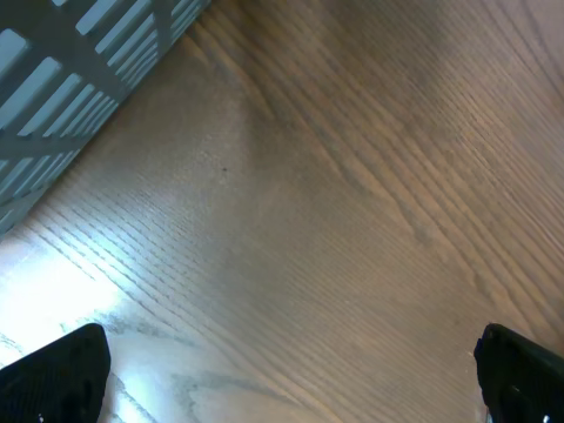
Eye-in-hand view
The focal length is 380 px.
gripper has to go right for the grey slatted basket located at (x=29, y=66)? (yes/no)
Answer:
No
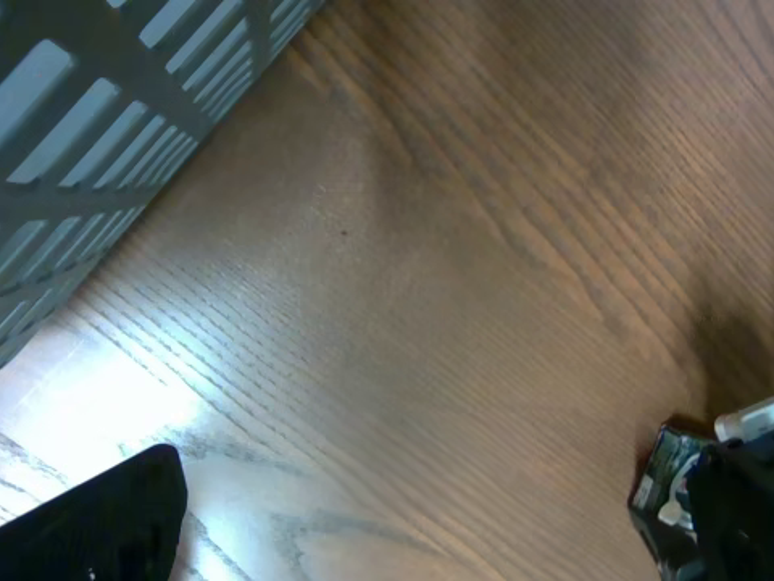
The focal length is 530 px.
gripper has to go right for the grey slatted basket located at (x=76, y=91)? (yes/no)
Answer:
No
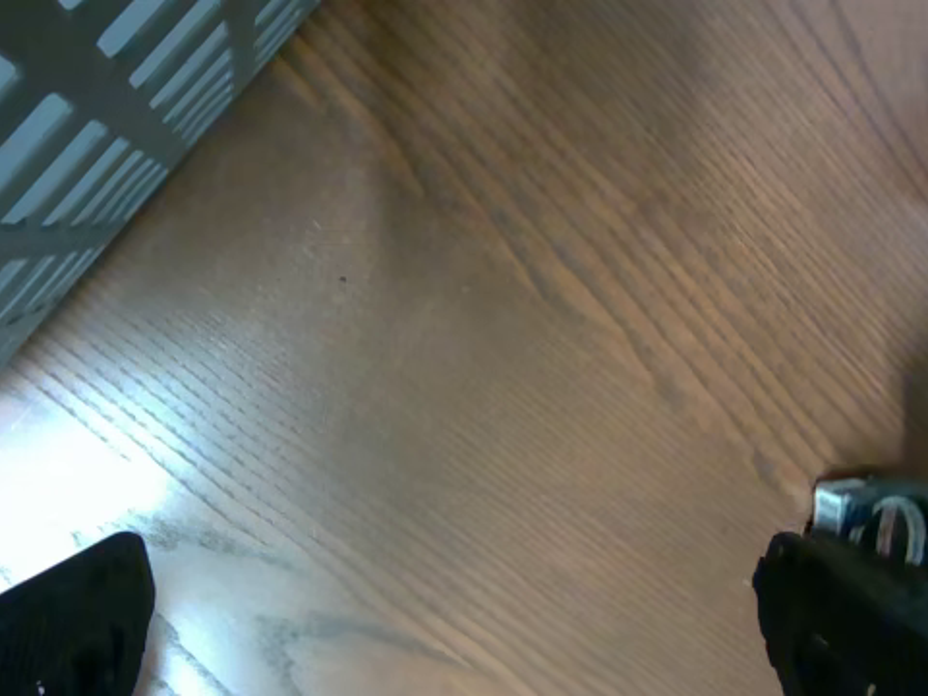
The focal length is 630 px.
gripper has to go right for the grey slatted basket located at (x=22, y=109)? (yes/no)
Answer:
No
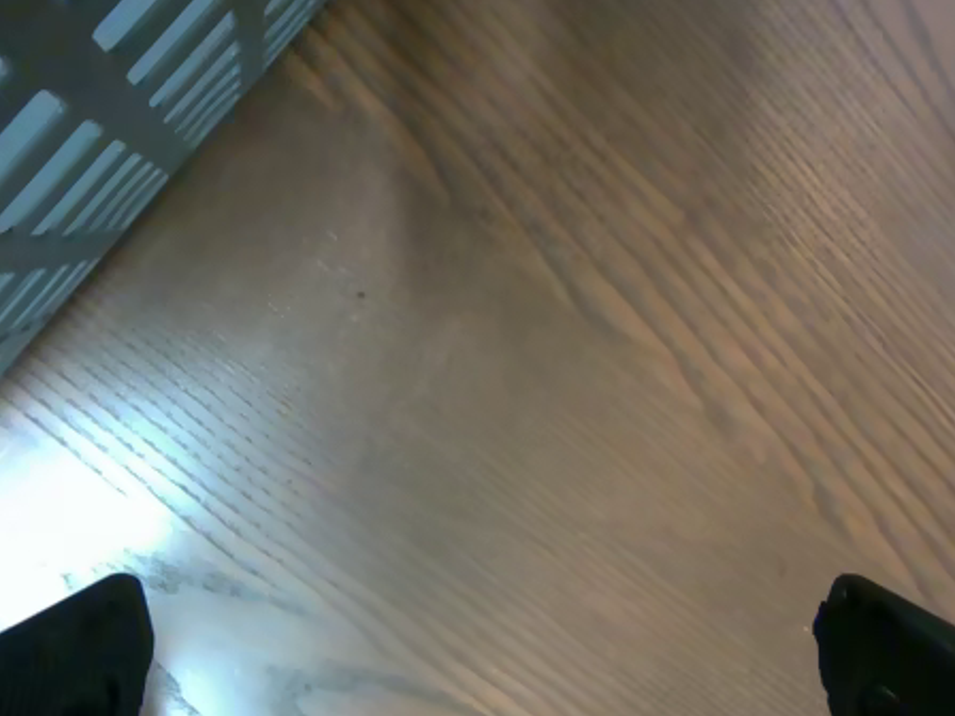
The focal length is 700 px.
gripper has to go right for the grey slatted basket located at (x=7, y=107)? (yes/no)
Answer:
No
